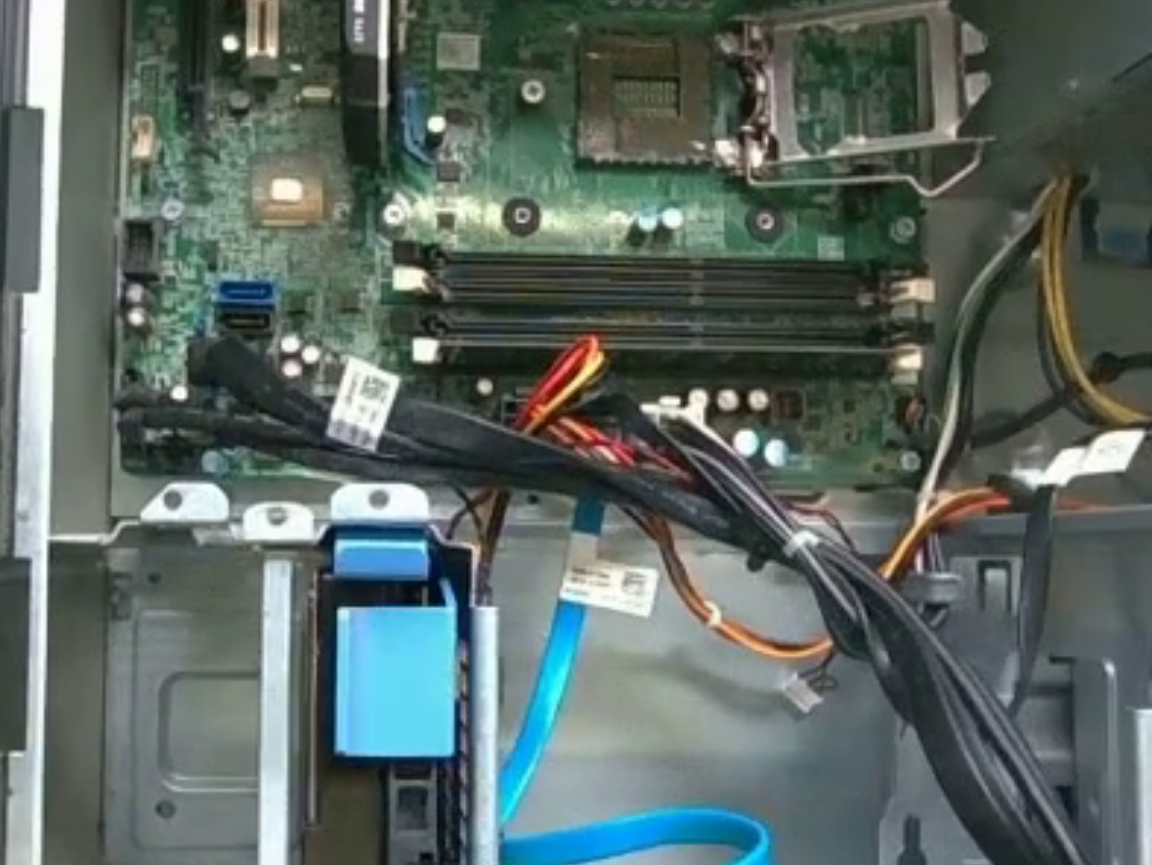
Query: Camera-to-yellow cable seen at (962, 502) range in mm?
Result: About 328 mm
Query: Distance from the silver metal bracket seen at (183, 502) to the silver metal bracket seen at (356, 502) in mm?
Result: About 30 mm
